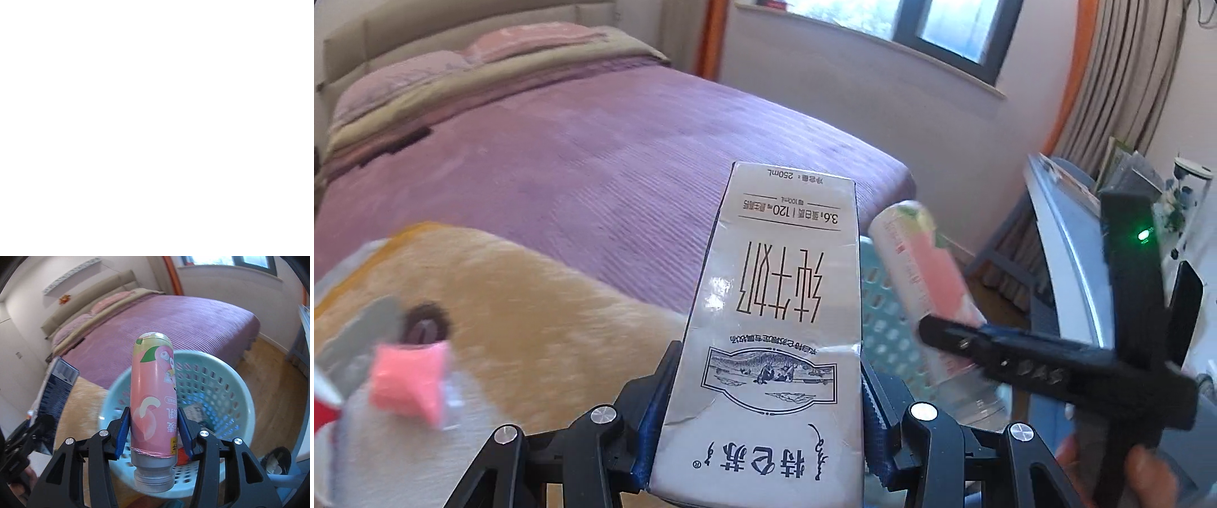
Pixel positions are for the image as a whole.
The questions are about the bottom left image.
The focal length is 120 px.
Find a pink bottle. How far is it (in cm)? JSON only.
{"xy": [153, 395], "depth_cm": 10.4}
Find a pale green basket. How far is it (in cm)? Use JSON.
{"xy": [238, 382], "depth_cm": 16.2}
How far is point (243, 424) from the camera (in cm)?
13.1
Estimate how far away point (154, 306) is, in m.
1.067
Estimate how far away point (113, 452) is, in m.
0.062
